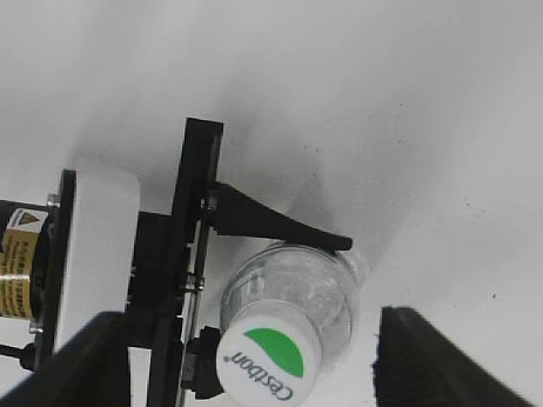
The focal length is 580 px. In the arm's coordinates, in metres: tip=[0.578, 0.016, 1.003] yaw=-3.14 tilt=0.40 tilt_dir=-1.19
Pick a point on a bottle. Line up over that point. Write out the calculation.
Bottle: pixel (288, 314)
Where the gripper would land: (282, 300)
Gap right in the picture ~ 0.002 m
Gap up in the picture ~ -0.003 m
Picture right, in the arm's axes = (cos(yaw), sin(yaw)) = (cos(-3.14), sin(-3.14)) = (-1.000, -0.002)
Picture up, in the arm's axes = (-sin(yaw), cos(yaw)) = (0.002, -1.000)
Move = gap right * picture right + gap up * picture up = 0.002 * (-1.000, -0.002) + (-0.003) * (0.002, -1.000) = (-0.002, 0.003) m
Target = tip + move = (0.578, 0.016) + (-0.002, 0.003) = (0.576, 0.019) m
Distance to move = sqrt((-0.002)**2 + 0.003**2) = 0.004 m
Already lined up (within 0.02 m)? 0.004 < 0.02, so yes
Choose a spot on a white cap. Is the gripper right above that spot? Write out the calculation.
White cap: pixel (270, 346)
Where the gripper would land: (282, 300)
Gap right in the picture ~ -0.002 m
Gap up in the picture ~ -0.012 m
Picture right, in the arm's axes = (cos(yaw), sin(yaw)) = (cos(-3.14), sin(-3.14)) = (-1.000, -0.002)
Picture up, in the arm's axes = (-sin(yaw), cos(yaw)) = (0.002, -1.000)
Move = gap right * picture right + gap up * picture up = -0.002 * (-1.000, -0.002) + (-0.012) * (0.002, -1.000) = (0.002, 0.012) m
Target = tip + move = (0.578, 0.016) + (0.002, 0.012) = (0.580, 0.028) m
Distance to move = sqrt(0.002**2 + 0.012**2) = 0.012 m
Lined up (within 0.02 m)? 0.012 < 0.02, so yes
